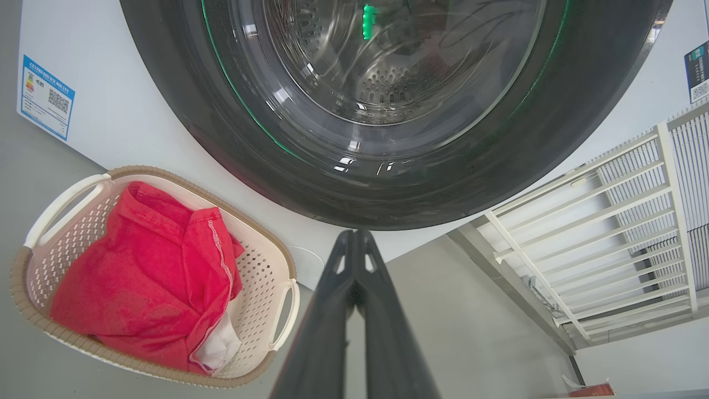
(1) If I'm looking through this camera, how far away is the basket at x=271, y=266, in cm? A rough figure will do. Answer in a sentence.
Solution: Along the camera's viewing axis, the basket at x=271, y=266 is 46 centimeters out.
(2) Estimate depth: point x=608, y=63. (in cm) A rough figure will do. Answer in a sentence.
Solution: The distance from the camera to point x=608, y=63 is 23 centimeters.
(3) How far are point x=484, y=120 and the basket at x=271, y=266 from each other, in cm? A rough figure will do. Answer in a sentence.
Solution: Measured point to point, point x=484, y=120 and the basket at x=271, y=266 are 39 centimeters apart.
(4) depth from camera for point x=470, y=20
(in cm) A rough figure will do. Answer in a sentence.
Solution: The depth of point x=470, y=20 is 28 centimeters.
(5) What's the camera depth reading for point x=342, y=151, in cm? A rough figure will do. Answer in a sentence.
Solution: From where the picture was taken, point x=342, y=151 is about 37 centimeters away.
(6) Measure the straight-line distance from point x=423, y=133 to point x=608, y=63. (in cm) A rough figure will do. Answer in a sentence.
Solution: A string stretched from point x=423, y=133 to point x=608, y=63 would measure 19 centimeters.
